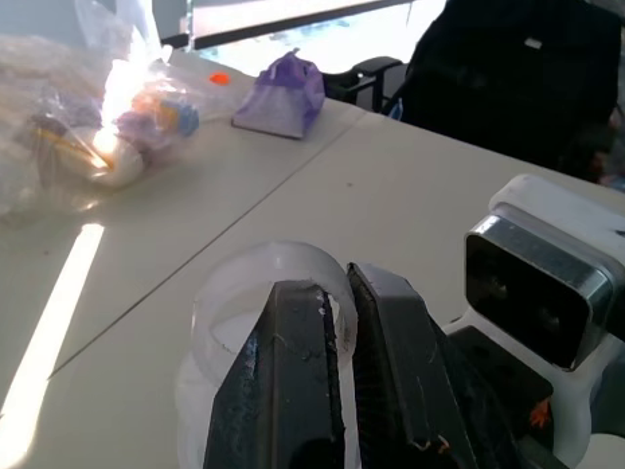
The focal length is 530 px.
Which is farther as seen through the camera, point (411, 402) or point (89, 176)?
point (89, 176)

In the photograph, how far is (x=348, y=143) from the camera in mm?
676

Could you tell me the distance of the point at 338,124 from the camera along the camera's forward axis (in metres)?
0.71

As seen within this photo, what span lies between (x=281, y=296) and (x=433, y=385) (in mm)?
27

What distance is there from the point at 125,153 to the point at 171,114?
72mm

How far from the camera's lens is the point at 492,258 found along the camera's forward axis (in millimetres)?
160

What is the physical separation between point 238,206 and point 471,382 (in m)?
0.47

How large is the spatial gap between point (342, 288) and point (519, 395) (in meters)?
0.10

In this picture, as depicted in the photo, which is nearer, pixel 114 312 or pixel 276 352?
pixel 276 352

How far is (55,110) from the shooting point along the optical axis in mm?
487

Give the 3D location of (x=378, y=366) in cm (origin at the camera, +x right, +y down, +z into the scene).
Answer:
(0.9, 1.8, 7.3)

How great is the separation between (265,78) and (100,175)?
0.25 meters

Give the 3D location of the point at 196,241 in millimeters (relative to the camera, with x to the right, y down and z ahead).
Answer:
(-105, 6, 477)

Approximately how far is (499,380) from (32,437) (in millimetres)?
275

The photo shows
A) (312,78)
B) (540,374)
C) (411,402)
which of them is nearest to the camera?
(411,402)

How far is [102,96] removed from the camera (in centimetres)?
51.3

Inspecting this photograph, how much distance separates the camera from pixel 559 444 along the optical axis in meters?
0.18

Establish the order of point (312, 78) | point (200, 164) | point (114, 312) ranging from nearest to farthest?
point (114, 312) < point (200, 164) < point (312, 78)

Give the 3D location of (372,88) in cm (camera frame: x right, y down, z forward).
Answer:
(14.6, -36.1, 131.8)

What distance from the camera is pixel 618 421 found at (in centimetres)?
24.2

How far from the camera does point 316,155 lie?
0.64 meters

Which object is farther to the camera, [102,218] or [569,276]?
[102,218]

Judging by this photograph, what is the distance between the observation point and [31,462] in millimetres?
294
